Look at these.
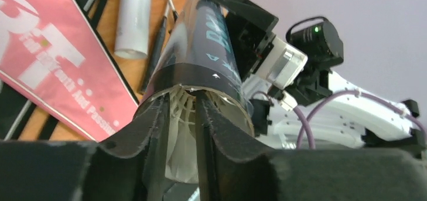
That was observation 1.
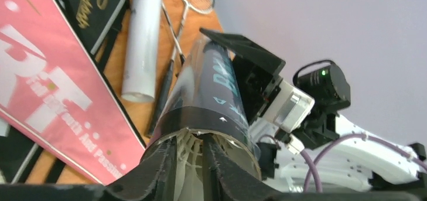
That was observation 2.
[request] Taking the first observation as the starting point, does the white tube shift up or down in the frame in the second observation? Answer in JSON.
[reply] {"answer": "down"}
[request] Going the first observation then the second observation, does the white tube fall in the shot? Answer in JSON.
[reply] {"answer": "yes"}
